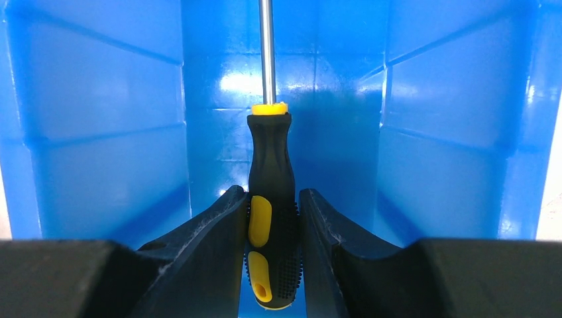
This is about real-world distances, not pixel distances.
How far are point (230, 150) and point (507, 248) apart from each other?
6.63 inches

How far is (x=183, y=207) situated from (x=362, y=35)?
0.156 metres

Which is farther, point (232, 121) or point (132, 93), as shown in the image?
point (232, 121)

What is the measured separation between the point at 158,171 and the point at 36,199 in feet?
0.234

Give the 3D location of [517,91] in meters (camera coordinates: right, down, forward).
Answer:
(0.062, -0.017, 0.073)

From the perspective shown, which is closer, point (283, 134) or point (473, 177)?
point (473, 177)

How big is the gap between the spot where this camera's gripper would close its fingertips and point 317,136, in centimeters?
5.6

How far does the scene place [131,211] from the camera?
0.132m

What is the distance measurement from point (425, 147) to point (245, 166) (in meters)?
0.109

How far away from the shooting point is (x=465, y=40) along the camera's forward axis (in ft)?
0.316

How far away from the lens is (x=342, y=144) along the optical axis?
18.5cm

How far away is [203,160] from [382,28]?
0.455ft

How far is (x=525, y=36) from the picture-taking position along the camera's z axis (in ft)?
0.234

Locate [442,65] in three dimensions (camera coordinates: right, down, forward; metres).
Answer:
(0.064, -0.036, 0.111)

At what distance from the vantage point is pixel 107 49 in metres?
0.112

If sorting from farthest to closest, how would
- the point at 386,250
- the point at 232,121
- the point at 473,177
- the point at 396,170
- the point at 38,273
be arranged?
the point at 232,121, the point at 396,170, the point at 473,177, the point at 386,250, the point at 38,273

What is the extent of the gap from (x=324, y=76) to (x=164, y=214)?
0.126 m

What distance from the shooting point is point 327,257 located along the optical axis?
75 millimetres

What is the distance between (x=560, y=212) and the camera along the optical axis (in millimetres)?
184

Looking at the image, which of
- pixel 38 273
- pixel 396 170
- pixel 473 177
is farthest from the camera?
pixel 396 170

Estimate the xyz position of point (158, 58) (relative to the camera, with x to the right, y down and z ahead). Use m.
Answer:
(-0.064, -0.053, 0.152)

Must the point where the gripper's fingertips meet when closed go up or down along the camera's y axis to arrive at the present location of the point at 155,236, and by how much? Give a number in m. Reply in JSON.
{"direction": "down", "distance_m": 0.024}

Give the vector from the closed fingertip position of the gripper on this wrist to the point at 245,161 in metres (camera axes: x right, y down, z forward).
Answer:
(-0.019, -0.016, 0.042)

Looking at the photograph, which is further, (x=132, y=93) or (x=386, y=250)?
(x=132, y=93)

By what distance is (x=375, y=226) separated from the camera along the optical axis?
191mm

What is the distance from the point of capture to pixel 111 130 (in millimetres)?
116

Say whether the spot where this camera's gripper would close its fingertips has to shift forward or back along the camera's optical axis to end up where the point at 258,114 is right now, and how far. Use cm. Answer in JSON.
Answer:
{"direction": "back", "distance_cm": 2.8}
